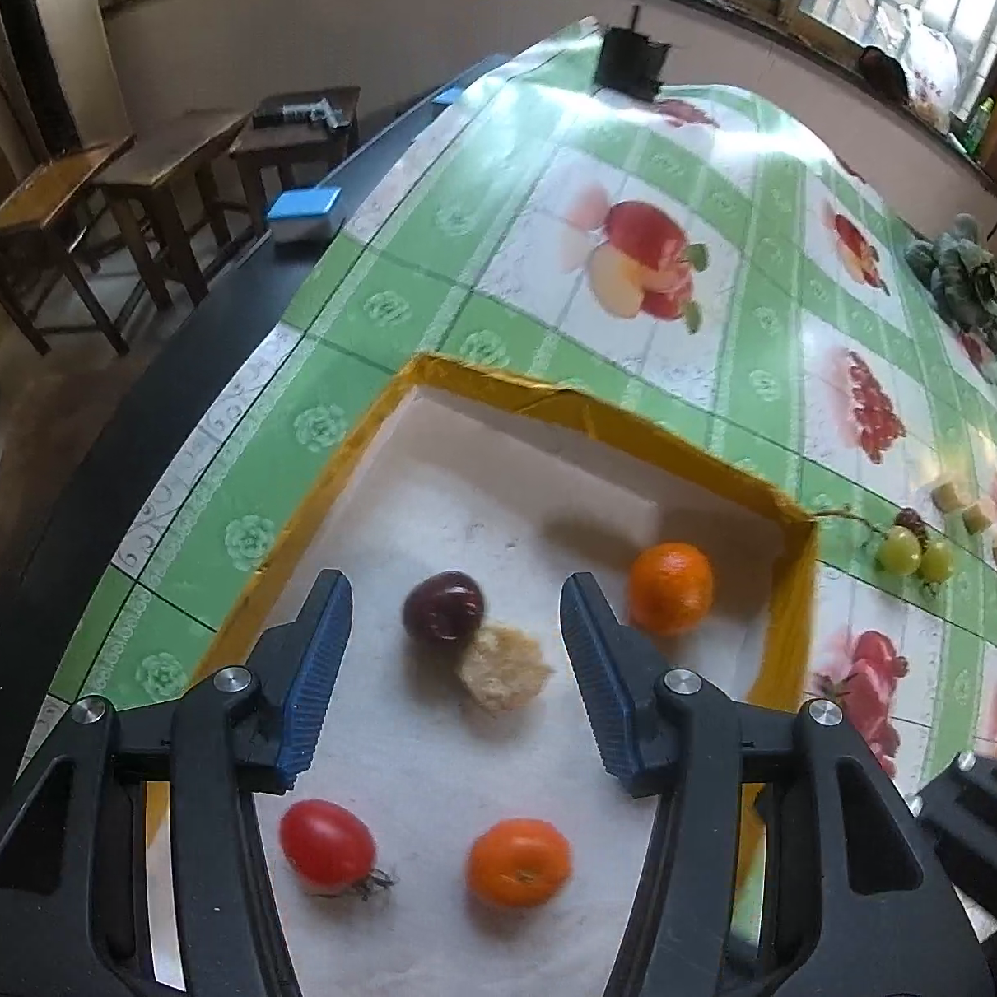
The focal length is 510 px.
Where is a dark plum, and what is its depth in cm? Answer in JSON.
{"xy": [442, 607], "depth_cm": 16.5}
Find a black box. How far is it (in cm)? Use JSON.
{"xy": [627, 59], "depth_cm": 29.9}
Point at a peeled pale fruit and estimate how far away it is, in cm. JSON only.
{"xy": [505, 663], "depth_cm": 16.6}
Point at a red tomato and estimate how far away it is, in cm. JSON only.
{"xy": [327, 845], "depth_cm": 12.4}
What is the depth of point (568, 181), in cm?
26.8
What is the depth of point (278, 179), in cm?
119.0
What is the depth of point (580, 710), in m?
0.173
